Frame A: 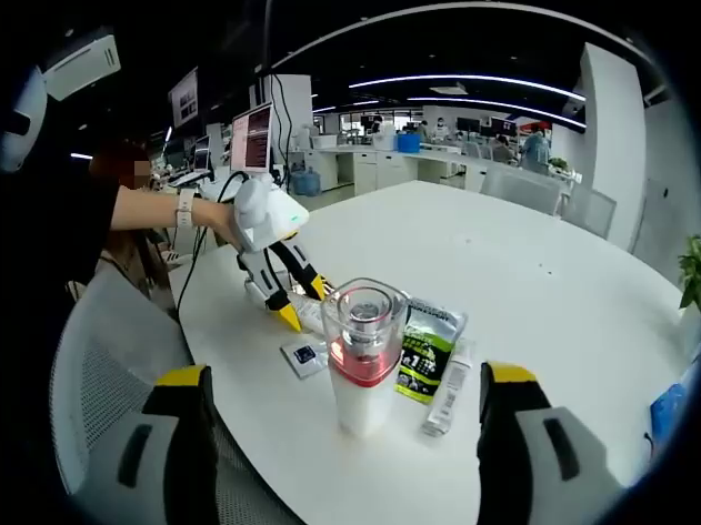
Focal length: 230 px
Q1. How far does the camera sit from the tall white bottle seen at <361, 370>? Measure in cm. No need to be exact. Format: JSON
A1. {"value_cm": 12}

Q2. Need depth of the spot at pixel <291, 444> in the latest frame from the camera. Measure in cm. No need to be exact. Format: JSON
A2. {"value_cm": 17}

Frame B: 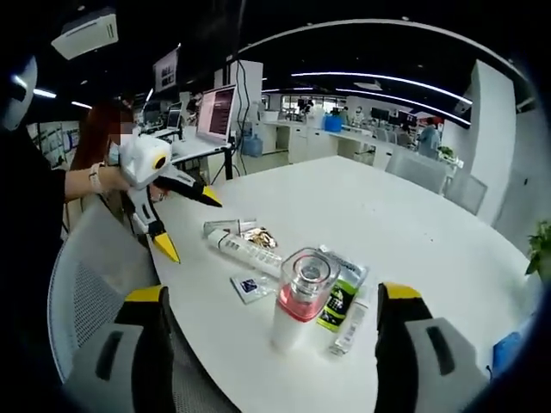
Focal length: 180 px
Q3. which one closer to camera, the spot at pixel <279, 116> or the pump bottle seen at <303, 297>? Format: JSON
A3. {"value": "pump bottle seen at <303, 297>"}

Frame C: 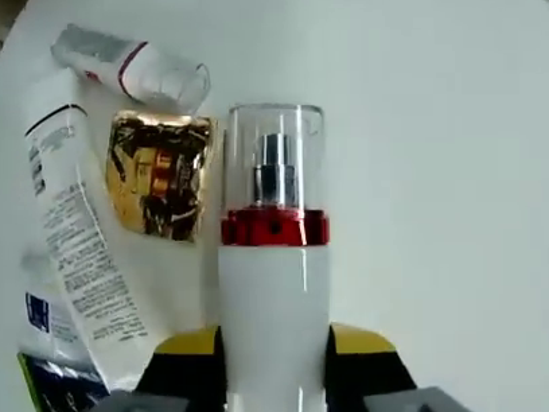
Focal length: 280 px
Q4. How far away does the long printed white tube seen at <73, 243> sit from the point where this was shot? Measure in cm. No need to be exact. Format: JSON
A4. {"value_cm": 11}

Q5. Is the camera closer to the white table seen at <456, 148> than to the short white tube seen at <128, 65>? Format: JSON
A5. {"value": false}

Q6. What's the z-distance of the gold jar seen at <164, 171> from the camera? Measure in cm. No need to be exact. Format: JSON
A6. {"value_cm": 14}

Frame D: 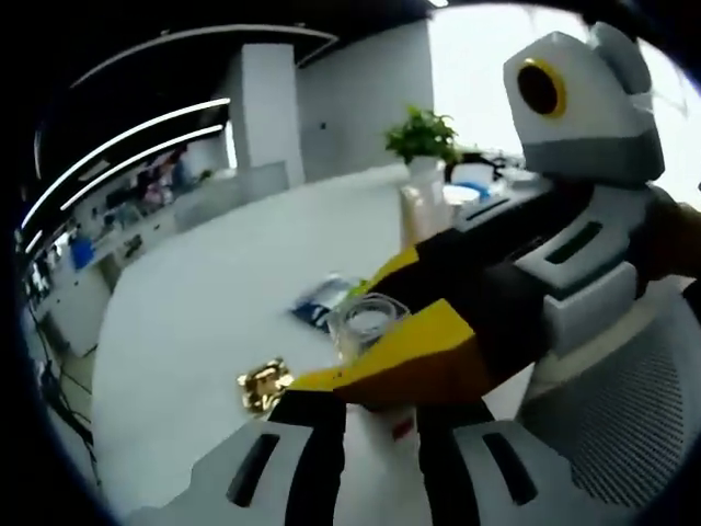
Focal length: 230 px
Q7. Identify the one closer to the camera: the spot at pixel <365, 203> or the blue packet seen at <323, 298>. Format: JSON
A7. {"value": "blue packet seen at <323, 298>"}

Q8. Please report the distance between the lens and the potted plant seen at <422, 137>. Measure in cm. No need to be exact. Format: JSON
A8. {"value_cm": 85}

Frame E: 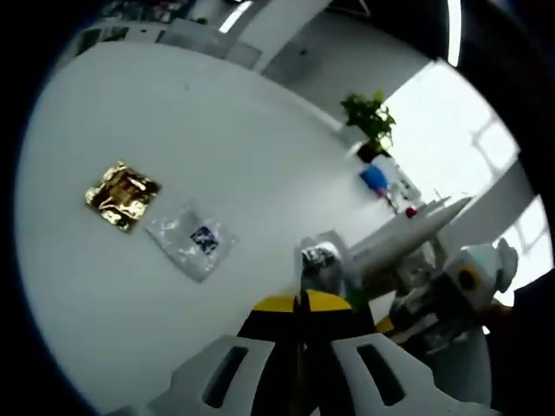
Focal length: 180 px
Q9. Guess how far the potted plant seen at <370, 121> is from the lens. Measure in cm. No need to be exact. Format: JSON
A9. {"value_cm": 82}

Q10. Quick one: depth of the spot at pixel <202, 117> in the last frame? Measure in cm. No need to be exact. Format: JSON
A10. {"value_cm": 25}

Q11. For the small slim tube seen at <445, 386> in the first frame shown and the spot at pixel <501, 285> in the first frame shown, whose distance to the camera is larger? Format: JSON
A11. {"value": "spot at pixel <501, 285> in the first frame shown"}

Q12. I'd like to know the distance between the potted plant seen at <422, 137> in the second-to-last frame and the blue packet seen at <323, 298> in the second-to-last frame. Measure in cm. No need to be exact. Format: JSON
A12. {"value_cm": 84}

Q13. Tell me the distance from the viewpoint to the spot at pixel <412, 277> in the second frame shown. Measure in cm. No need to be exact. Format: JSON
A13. {"value_cm": 28}

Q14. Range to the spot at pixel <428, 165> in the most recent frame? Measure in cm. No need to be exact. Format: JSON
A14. {"value_cm": 172}

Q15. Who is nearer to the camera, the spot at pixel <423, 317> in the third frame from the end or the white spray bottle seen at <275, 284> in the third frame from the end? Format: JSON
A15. {"value": "white spray bottle seen at <275, 284> in the third frame from the end"}

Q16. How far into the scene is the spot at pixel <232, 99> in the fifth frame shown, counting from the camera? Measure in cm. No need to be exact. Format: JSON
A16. {"value_cm": 38}

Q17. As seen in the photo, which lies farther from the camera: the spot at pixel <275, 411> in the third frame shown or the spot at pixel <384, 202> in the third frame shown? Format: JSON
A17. {"value": "spot at pixel <384, 202> in the third frame shown"}

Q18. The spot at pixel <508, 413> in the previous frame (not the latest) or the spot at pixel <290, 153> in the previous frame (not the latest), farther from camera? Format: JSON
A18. {"value": "spot at pixel <290, 153> in the previous frame (not the latest)"}

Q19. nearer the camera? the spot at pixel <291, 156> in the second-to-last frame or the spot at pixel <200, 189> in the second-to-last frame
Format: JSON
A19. {"value": "spot at pixel <200, 189> in the second-to-last frame"}

